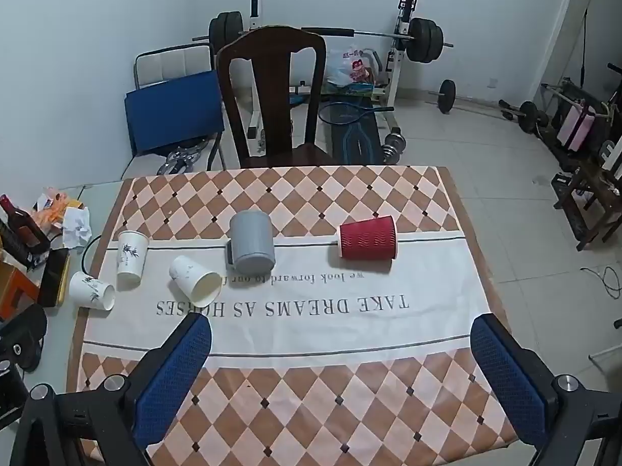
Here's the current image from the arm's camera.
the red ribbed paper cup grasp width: 10.5 cm
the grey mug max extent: 12.2 cm
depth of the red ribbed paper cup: 55.6 cm
